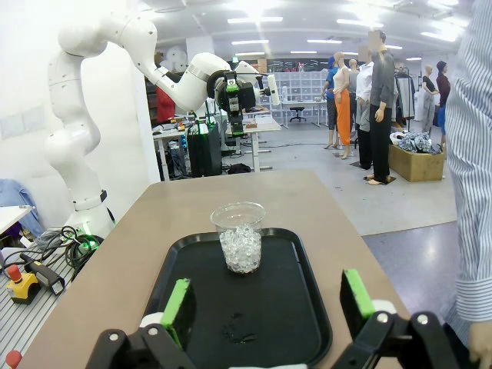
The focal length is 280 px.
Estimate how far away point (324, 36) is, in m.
5.31
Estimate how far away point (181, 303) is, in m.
0.12
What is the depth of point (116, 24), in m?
0.61
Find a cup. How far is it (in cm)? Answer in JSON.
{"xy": [236, 234], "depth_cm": 41.4}
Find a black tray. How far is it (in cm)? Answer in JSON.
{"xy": [264, 318], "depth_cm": 35.7}
